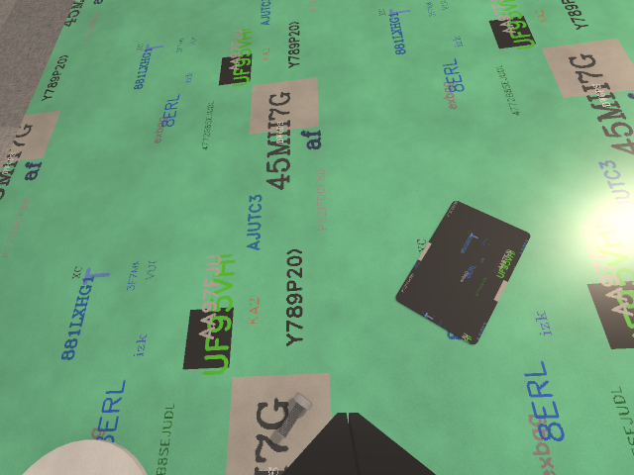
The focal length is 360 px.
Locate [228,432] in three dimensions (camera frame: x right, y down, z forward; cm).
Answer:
(-5.2, 11.4, 21.2)

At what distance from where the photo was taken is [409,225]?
255 mm

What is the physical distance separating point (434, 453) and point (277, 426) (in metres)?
0.087

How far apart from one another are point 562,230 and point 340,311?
0.155 m

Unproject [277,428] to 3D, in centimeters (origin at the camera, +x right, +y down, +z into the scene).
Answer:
(-2.3, 11.0, 21.0)

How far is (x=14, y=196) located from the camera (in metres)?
0.316

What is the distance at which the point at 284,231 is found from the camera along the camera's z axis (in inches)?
10.47

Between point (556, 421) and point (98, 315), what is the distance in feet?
0.954

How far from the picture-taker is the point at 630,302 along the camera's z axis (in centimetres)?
21.5

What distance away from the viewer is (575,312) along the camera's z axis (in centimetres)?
21.6

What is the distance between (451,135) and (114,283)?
0.277 m

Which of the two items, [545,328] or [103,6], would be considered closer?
[545,328]

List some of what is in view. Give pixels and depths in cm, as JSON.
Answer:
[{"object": "card", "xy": [464, 270], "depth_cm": 23.5}, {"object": "bolt", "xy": [294, 414], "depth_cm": 20.5}]

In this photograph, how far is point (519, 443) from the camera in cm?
19.2

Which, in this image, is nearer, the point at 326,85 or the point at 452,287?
the point at 452,287

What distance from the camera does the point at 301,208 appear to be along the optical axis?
273mm

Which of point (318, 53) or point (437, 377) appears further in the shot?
point (318, 53)

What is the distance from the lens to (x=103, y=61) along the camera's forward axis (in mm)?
383
